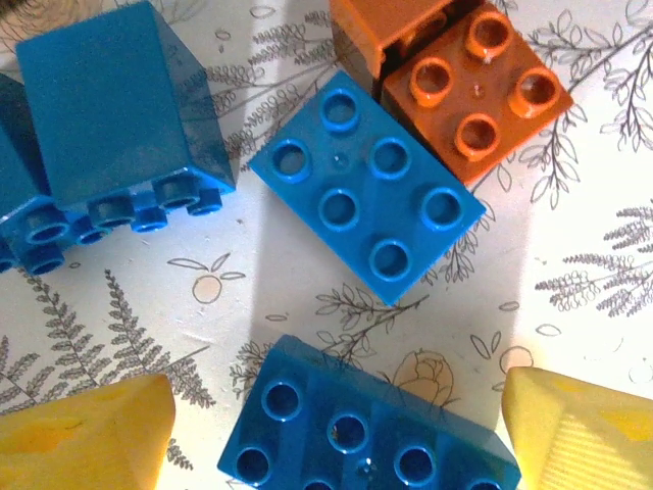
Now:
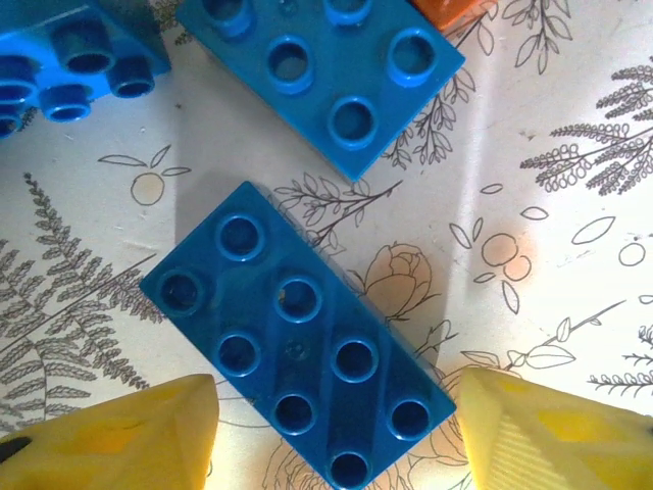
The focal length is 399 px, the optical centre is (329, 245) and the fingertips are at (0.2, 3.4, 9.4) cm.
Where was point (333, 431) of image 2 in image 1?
out of view
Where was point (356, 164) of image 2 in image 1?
[391, 293]
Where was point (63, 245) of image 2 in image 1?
[130, 333]
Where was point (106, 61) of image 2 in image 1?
[192, 201]
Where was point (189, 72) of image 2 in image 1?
[250, 194]
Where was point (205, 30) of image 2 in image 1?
[271, 178]
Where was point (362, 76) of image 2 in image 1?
[399, 219]
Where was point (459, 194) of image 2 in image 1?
[480, 309]
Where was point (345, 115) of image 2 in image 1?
[384, 252]
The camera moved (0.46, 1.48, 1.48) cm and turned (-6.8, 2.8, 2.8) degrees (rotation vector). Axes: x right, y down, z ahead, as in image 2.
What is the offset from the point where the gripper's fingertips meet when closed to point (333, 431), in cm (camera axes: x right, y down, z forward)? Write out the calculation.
In image 1: out of view, so can't triangulate
Depth ≈ 8.9 cm
Right of the camera = (x - centre x) × depth / focal length = (333 - 329) × 8.9 / 399 = 0.1 cm
Down from the camera = (y - centre y) × depth / focal length = (431 - 245) × 8.9 / 399 = 4.1 cm
Offset = (right, down, depth) - fingertips = (0.1, 4.1, 8.9) - (0.2, 3.4, 9.4) = (-0.1, 0.7, -0.5) cm
Between the fingers? yes
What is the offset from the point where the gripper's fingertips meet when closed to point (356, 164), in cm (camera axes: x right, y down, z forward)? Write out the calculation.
In image 1: (391, 293)
Lens distortion: small
Without the rotation = (391, 293) rotated by (6.8, -2.8, -2.8) degrees = (372, 243)
Shift in y = 243 - 164 = 79 px
Pixels from centre = 243 - 245 = -2 px
Depth = (focal length × move down - pixels from centre × move ahead) / shift = (399 × 1.48 - (-2) × 1.48) / 79 = (590.52 - (-2.96)) / 79 = 593.48 / 79 = 7.5 cm
Right of the camera = (x - centre x) × depth / focal length = (356 - 329) × 7.5 / 399 = 0.5 cm
Down from the camera = (y - centre y) × depth / focal length = (164 - 245) × 7.5 / 399 = -1.5 cm
Offset = (right, down, depth) - fingertips = (0.5, -1.5, 7.5) - (0.2, 3.4, 9.4) = (0.3, -4.9, -1.9) cm
Between the fingers? no
